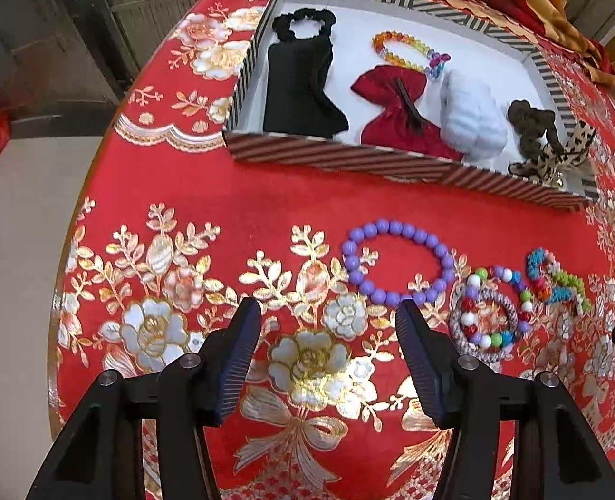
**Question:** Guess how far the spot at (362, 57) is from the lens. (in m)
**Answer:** 0.225 m

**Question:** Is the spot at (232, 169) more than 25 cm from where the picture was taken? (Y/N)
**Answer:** N

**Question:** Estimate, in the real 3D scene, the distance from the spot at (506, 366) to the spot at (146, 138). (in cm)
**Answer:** 32.8 cm

